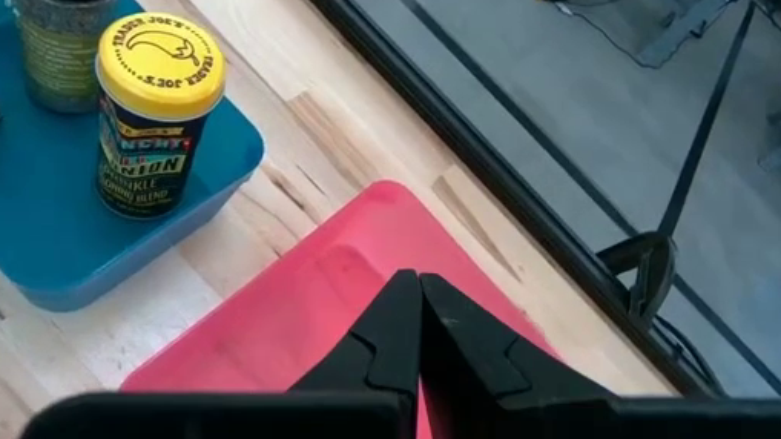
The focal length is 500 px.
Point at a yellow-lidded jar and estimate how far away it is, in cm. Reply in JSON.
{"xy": [160, 57], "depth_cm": 19.9}
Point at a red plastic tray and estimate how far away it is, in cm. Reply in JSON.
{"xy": [247, 350], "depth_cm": 27.5}
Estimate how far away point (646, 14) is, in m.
2.93
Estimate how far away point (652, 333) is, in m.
0.41
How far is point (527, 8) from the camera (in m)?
2.38
